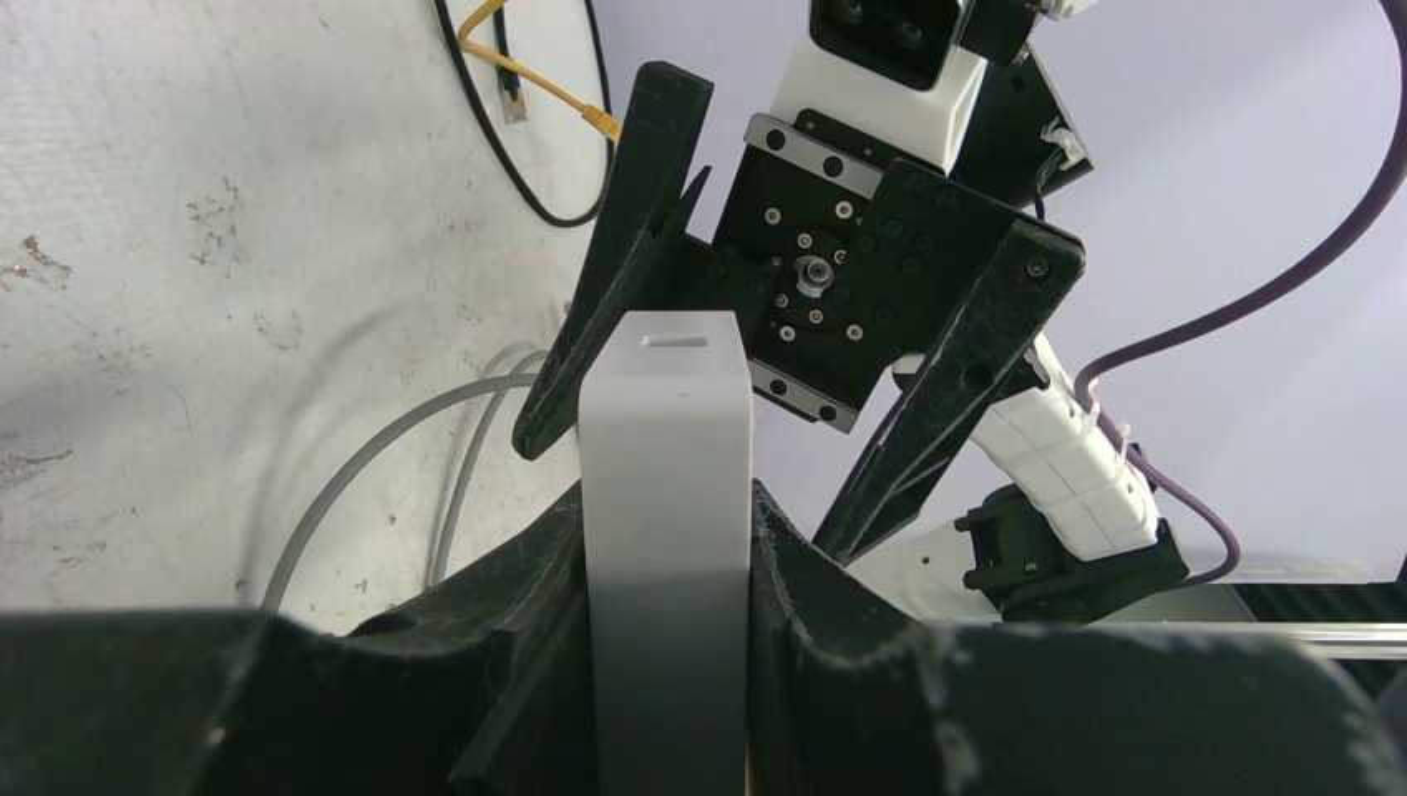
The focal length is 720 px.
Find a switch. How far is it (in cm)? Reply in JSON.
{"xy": [664, 431], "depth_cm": 9.1}
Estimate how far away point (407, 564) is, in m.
0.374
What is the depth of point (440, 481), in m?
0.408
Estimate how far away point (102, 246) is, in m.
0.228
